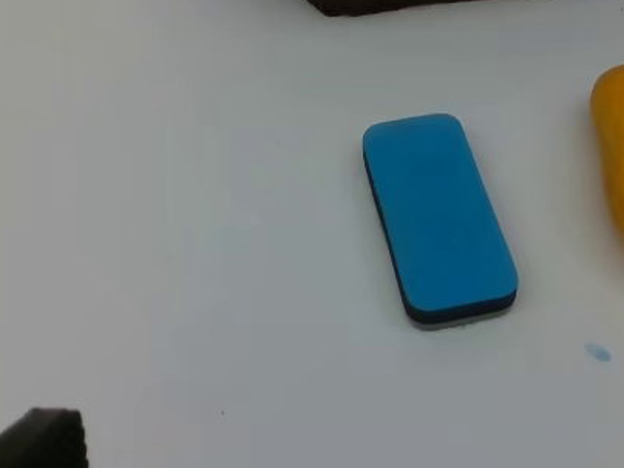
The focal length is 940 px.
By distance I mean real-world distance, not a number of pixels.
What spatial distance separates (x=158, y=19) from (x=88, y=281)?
170 mm

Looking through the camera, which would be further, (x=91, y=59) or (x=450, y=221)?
(x=91, y=59)

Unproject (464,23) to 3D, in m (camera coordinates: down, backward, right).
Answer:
(-0.114, -0.504, 0.082)

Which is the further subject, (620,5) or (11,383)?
(620,5)

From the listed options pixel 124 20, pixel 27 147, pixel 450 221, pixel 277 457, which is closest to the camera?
pixel 277 457

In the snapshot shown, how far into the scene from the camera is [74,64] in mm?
508

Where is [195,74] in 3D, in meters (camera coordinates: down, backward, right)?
(-0.084, -0.497, -0.062)

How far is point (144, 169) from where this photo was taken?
464 mm

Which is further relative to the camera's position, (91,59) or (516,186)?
(91,59)

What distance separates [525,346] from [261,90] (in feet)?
0.631

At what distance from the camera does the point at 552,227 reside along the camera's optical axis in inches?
16.81

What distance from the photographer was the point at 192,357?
40.4 centimetres

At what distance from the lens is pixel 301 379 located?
0.394 meters

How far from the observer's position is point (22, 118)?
0.488m

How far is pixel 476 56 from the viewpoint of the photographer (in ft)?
1.608

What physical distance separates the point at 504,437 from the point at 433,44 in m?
0.221

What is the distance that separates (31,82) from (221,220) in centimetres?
14.1

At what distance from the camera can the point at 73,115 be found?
0.487m

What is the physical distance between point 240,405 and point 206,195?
0.110 meters

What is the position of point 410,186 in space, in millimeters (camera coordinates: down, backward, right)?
(-22, -427, 45)

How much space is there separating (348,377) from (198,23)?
0.753 ft

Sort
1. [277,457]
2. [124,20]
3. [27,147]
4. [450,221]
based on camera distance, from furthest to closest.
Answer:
1. [124,20]
2. [27,147]
3. [450,221]
4. [277,457]

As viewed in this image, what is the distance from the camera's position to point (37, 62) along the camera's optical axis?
0.511 metres
